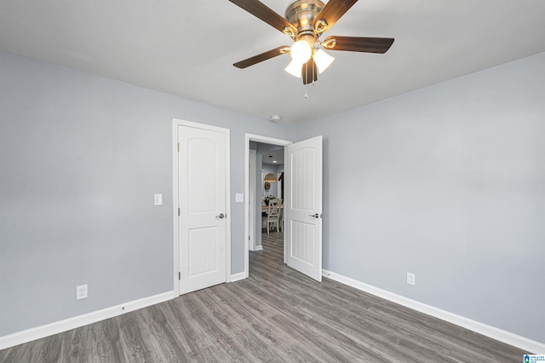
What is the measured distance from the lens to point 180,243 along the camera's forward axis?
2.90 m

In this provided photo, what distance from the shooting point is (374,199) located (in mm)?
3045

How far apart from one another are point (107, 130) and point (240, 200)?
5.91ft

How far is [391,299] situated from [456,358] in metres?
0.94

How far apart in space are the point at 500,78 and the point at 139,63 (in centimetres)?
326

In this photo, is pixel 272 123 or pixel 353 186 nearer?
pixel 353 186

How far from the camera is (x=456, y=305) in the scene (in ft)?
7.71

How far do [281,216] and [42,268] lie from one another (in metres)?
5.86

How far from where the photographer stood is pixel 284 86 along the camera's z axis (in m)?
2.58

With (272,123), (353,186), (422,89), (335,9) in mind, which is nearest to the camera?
(335,9)

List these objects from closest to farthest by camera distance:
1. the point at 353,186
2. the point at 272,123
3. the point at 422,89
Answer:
1. the point at 422,89
2. the point at 353,186
3. the point at 272,123

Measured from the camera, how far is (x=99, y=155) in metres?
2.38

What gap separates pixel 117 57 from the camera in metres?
2.04

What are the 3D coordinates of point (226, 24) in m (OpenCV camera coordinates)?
(-0.32, -1.07, 1.61)

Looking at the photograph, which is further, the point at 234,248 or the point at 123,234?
the point at 234,248

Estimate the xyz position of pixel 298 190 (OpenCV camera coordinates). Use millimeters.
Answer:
(417, 144, 3797)

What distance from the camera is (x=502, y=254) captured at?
2109 mm

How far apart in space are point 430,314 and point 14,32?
4391 mm

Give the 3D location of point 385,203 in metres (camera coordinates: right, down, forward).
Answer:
(1.40, 0.27, 2.93)

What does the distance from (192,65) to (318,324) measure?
274cm

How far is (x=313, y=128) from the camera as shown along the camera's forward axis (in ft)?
12.5

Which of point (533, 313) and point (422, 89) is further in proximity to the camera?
point (422, 89)

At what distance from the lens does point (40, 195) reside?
2084 mm
